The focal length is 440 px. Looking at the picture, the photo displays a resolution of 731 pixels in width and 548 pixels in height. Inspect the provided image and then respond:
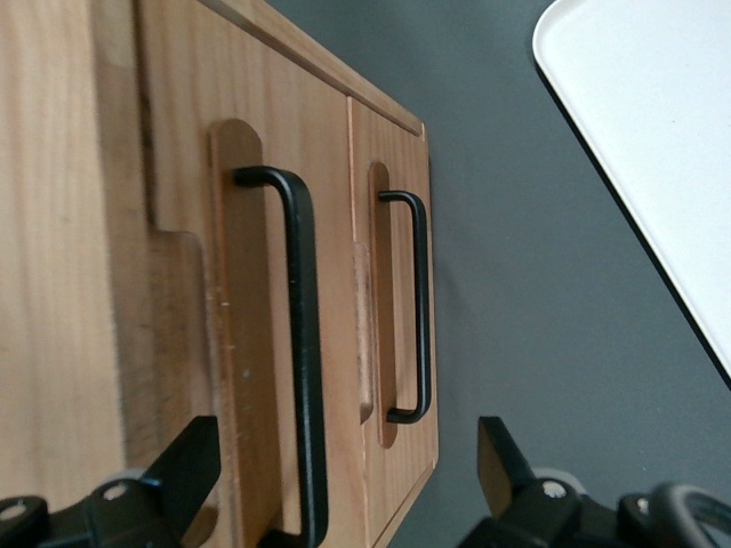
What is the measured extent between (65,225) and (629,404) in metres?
0.420

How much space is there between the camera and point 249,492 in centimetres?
18.2

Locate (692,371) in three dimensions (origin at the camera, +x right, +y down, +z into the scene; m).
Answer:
(0.263, 0.079, 0.356)

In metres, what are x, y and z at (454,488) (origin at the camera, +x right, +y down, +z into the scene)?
(0.086, 0.222, 0.454)

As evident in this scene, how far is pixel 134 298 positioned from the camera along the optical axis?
0.468 ft

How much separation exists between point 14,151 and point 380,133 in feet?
0.761

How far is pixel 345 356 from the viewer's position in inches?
10.81

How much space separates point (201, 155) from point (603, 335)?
357mm

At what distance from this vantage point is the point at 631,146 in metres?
0.360

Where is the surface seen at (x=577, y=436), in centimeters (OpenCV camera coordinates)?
(18.8, 14.8, 39.7)

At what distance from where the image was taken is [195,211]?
6.54 inches

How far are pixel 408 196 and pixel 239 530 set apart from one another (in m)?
0.220

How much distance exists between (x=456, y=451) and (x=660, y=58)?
39.5 centimetres

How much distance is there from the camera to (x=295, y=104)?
0.751 feet

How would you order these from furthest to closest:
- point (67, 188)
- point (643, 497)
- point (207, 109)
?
point (207, 109), point (67, 188), point (643, 497)

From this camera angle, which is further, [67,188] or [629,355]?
[629,355]

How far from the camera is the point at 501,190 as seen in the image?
408mm

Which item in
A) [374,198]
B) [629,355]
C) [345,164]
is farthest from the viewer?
[629,355]

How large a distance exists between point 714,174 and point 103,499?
425 mm

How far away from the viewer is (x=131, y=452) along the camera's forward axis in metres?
0.139

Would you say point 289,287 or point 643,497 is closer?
point 643,497

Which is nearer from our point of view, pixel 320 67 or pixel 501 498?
pixel 501 498

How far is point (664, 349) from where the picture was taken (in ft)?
1.192
